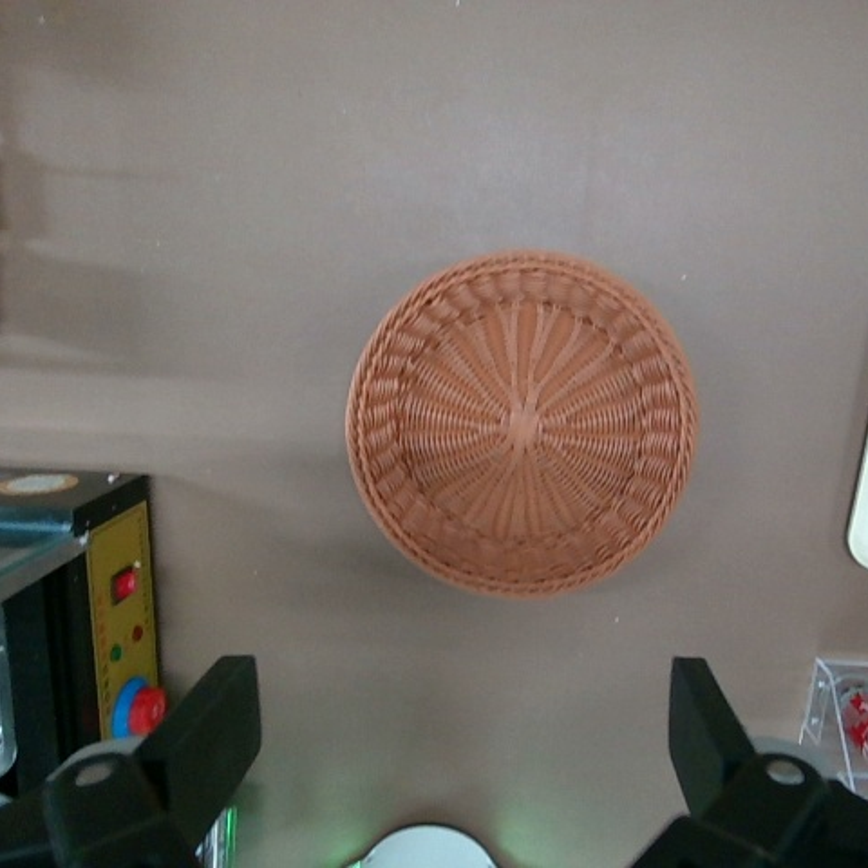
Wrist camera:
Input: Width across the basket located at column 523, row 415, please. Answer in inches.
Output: The width across the basket located at column 523, row 415 works out to 11.5 in.
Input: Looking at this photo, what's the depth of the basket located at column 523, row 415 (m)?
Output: From where the picture was taken, the basket located at column 523, row 415 is about 0.626 m away.
